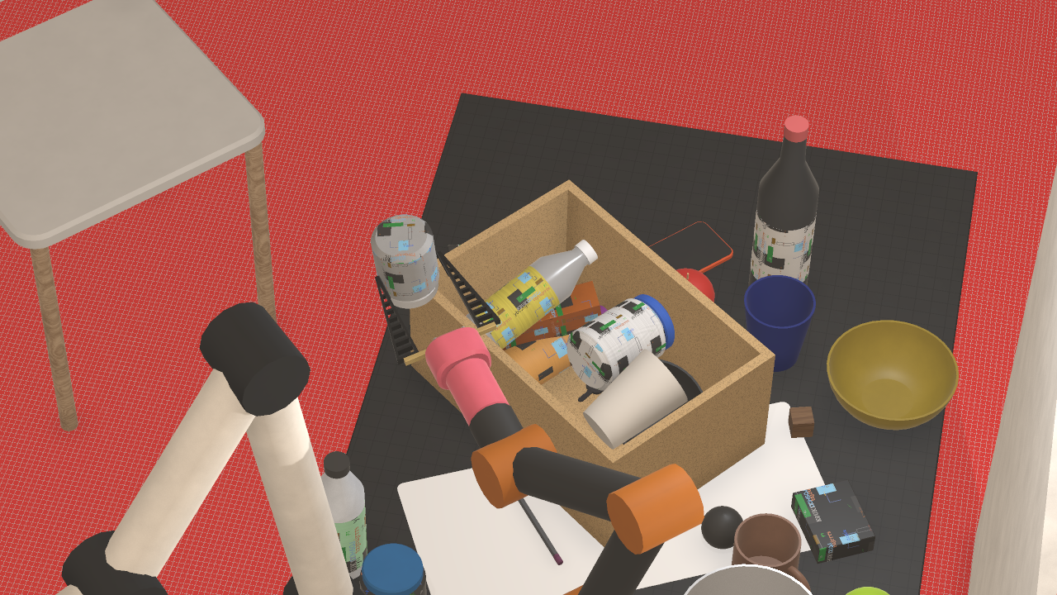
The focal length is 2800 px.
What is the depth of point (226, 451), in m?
2.73
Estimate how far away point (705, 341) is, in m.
3.46
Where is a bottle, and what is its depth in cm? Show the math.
Pixel: (536, 292)
Edges: (523, 270), (553, 308)
Size in pixels = √((553 - 523)² + (308 - 270)²) = 48 px
Physical size ≈ 6.0 cm
Distance = focal length × physical size / size in pixels = 2800 × 6.0 / 48 = 350.0 cm
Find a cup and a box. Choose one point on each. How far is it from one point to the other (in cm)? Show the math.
Cup: at (634, 400), depth ≈ 332.7 cm
Box: at (832, 521), depth ≈ 337.8 cm
Offset in the image plane ≈ 28.3 cm
Depth offset = 337.8 - 332.7 = 5.1 cm
Straight-line distance = √(offset in the image plane² + depth offset²) = √(28.3² + 5.1²) = 28.8 cm
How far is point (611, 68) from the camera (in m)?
5.11
